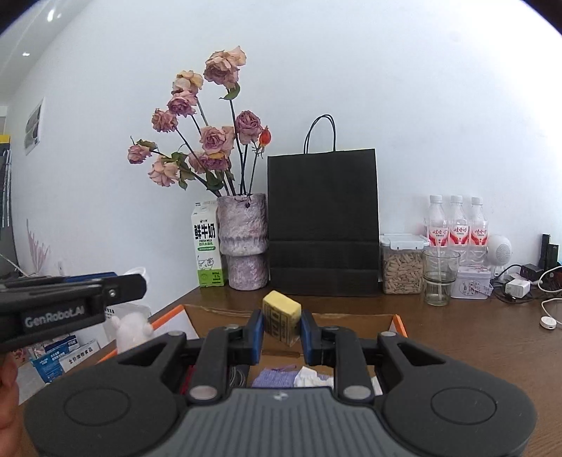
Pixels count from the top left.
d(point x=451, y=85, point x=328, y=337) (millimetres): 766
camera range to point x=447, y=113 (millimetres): 514
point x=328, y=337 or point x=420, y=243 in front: point x=328, y=337
